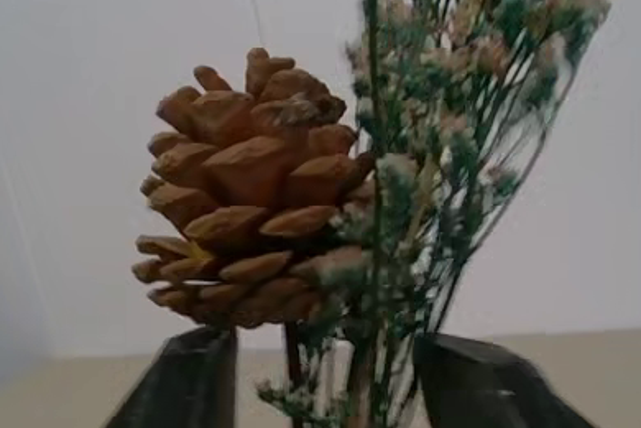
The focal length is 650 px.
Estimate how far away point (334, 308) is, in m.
0.094
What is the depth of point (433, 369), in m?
0.095
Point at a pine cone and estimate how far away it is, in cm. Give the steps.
Pixel: (255, 170)
Edges: (236, 324), (276, 58)
Span in pixels = √((276 − 236)² + (324 − 58)²) = 269 px
Physical span ≈ 4.2 cm
Distance = focal length × physical span ÷ span in pixels = 650 × 4.2 ÷ 269 = 10.1 cm
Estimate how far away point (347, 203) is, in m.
0.094
